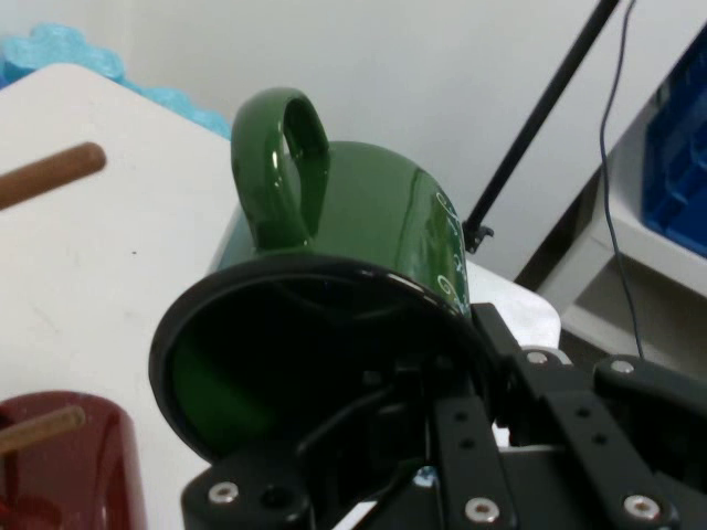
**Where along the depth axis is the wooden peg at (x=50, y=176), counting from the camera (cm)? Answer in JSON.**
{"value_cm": 17.9}

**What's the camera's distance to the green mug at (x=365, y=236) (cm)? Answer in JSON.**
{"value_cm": 15.1}

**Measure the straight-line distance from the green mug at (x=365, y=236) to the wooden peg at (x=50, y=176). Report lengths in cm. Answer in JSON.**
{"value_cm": 8.9}

